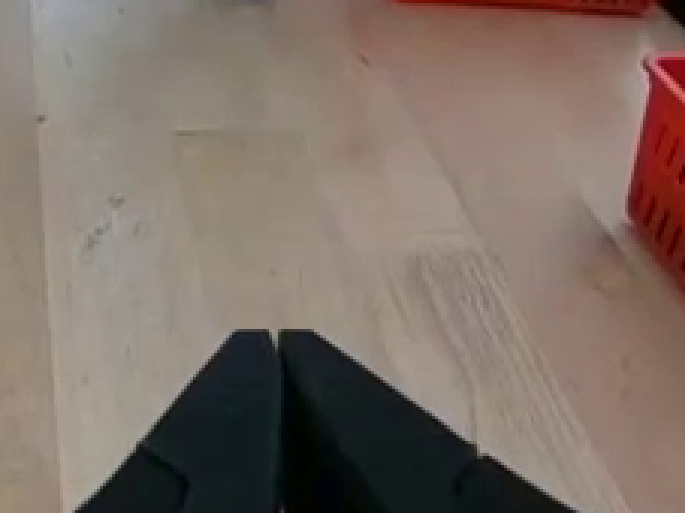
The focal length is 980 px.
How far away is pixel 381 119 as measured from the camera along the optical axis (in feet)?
1.23

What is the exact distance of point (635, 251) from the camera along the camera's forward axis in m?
0.35

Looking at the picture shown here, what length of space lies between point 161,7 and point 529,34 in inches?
6.50

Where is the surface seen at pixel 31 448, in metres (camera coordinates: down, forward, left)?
(0.047, 0.234, 0.076)

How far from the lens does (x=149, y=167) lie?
32.6cm

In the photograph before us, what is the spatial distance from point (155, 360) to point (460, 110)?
0.595ft

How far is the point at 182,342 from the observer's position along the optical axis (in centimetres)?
27.2

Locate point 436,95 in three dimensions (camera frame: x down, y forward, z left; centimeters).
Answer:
(-6.4, 39.7, -3.5)

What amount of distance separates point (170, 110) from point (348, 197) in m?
0.07

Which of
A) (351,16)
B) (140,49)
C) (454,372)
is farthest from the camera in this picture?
(351,16)

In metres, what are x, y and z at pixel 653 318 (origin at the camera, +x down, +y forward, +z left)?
(0.018, 0.324, -0.094)

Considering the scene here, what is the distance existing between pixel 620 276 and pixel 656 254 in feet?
0.06

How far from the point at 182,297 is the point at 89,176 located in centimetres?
6.1

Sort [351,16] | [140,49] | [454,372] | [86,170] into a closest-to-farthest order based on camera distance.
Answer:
[454,372] → [86,170] → [140,49] → [351,16]

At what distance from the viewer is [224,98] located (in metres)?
0.36

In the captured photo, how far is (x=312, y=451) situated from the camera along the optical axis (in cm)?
8.5

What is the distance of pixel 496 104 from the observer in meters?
0.40

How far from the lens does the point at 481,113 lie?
39.4 centimetres

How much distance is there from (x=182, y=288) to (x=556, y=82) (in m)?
0.21

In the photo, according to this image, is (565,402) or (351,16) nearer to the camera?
(565,402)

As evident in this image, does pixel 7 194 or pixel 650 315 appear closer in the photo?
pixel 7 194

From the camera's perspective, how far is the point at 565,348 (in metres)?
0.31

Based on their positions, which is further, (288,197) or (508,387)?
(288,197)
